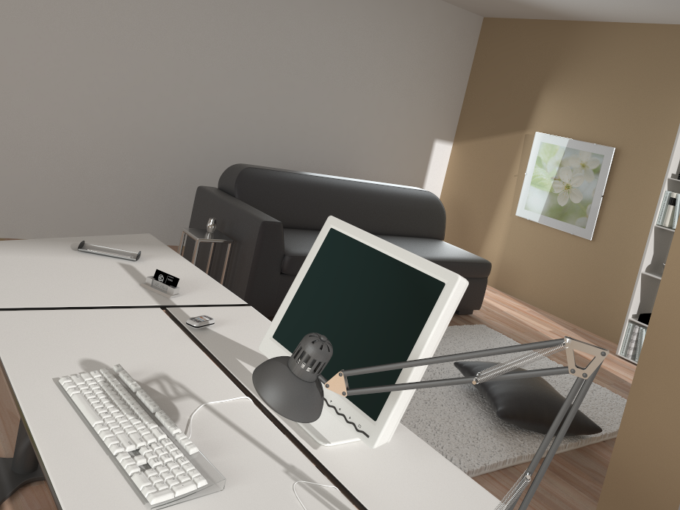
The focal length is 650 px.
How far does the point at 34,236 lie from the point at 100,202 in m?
0.50

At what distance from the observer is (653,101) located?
5.17m

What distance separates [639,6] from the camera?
4.70 m

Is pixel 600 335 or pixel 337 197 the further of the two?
pixel 600 335

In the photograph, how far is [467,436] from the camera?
3.16 meters

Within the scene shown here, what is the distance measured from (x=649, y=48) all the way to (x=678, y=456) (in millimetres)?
4030

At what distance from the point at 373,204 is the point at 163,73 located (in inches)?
75.1

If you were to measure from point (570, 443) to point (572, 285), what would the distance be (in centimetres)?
265

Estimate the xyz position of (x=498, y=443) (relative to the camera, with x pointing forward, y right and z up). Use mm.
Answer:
(3161, 739, -870)

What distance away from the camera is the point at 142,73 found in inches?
184

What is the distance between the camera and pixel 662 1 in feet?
14.6

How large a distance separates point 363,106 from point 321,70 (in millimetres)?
602

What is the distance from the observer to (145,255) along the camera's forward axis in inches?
97.4

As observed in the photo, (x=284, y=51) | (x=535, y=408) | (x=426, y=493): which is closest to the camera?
(x=426, y=493)

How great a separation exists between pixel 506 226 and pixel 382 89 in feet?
5.87

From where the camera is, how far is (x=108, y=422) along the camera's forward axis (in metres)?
1.31

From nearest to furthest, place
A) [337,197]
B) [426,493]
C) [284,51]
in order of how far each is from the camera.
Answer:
[426,493]
[337,197]
[284,51]

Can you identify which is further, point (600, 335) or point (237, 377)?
point (600, 335)

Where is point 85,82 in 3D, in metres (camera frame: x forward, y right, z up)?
(4.46, -1.80, 1.22)

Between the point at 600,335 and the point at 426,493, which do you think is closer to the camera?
the point at 426,493

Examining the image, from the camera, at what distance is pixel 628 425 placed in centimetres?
238

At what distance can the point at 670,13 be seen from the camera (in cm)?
472

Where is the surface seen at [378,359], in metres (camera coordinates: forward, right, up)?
(1.40, 0.08, -0.22)
